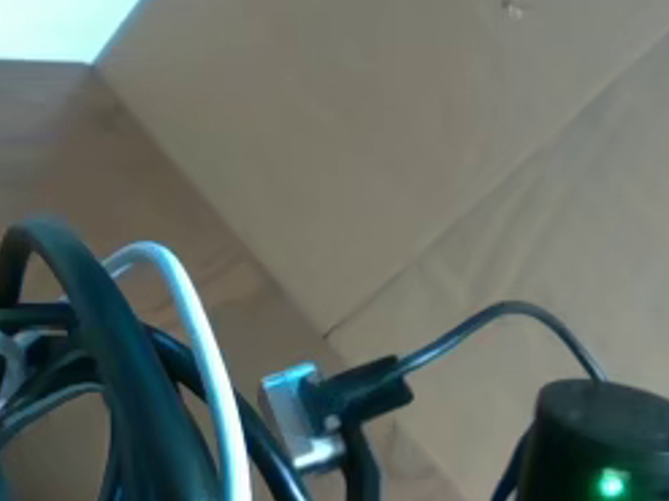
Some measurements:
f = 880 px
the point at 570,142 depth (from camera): 867 millimetres
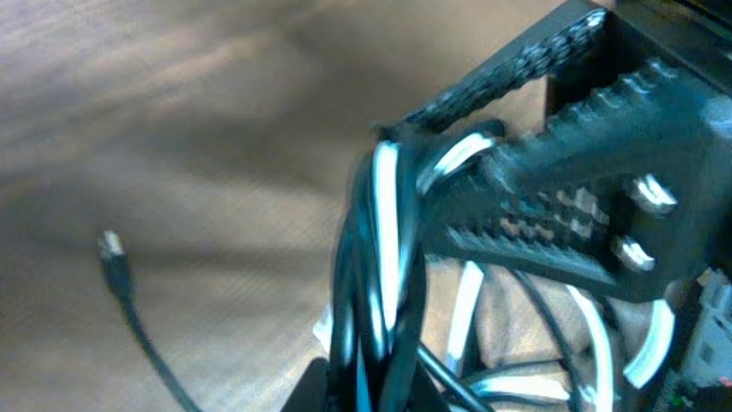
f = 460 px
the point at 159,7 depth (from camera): 317 millimetres
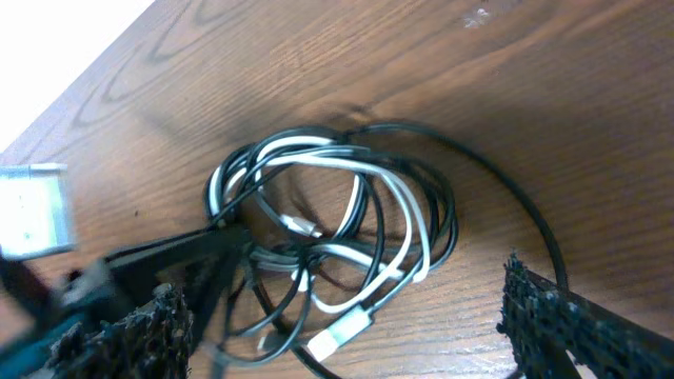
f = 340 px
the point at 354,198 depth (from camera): 227 millimetres
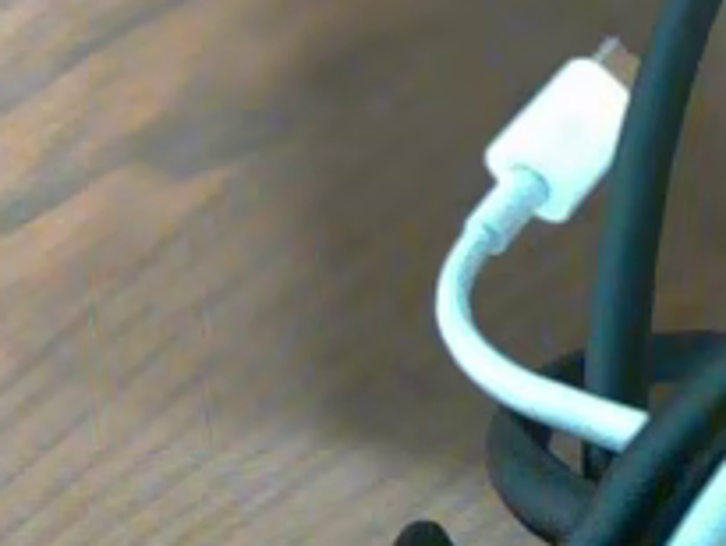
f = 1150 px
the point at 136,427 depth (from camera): 161 millimetres
